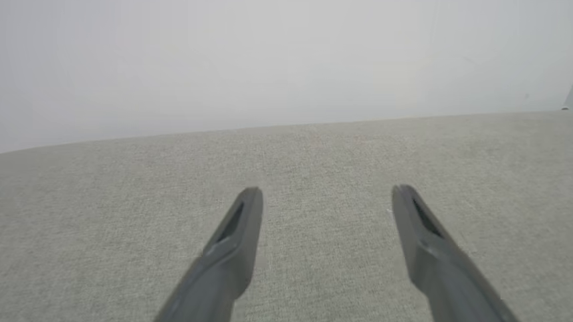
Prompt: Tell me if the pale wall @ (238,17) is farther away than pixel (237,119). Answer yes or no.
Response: no

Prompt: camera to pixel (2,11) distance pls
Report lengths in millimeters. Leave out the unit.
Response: 442

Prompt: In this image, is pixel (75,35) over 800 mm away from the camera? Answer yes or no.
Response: no

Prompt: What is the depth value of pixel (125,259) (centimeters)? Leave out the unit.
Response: 22.8

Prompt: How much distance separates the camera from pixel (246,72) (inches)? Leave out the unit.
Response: 20.5

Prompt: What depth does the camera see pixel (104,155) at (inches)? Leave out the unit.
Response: 14.0

